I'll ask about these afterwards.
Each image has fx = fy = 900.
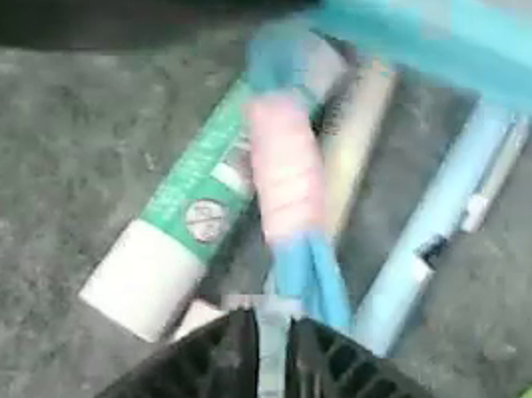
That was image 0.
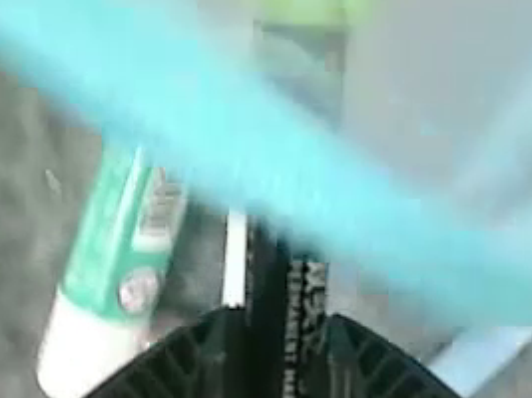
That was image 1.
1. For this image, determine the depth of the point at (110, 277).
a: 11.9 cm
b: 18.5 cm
b
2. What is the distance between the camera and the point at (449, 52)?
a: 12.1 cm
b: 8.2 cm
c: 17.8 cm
c
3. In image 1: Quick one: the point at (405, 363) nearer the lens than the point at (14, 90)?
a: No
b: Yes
b
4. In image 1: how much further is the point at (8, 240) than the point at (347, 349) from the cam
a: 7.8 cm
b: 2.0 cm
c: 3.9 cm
a
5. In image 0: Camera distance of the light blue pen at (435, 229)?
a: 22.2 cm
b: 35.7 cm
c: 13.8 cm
a
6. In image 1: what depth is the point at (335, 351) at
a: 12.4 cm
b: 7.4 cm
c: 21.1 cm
a
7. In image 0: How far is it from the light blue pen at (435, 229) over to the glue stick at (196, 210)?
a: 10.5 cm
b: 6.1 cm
b
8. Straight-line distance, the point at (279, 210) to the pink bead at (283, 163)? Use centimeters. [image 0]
1.0 cm
